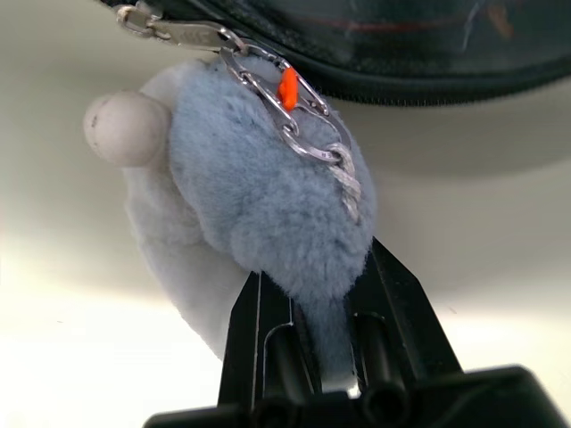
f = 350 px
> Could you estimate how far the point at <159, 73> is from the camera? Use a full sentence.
The estimated depth of the point at <159, 73> from the camera is 8.0 centimeters.
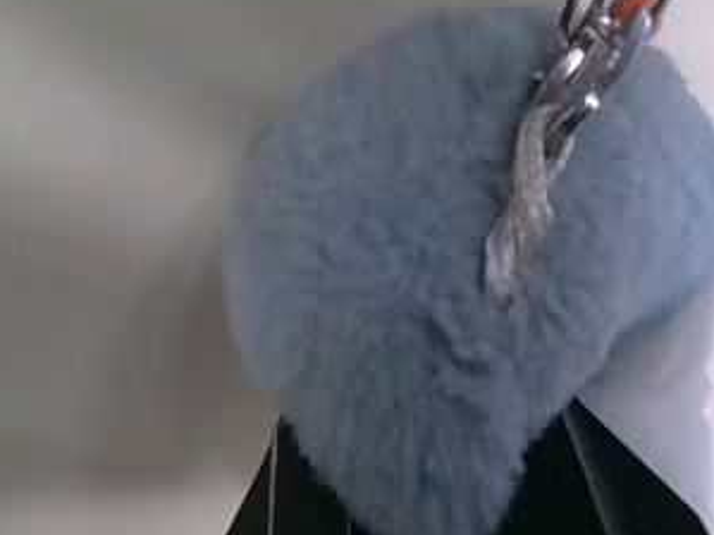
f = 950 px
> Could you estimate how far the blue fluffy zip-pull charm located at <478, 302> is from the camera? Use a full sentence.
The estimated depth of the blue fluffy zip-pull charm located at <478, 302> from the camera is 7.0 centimeters.
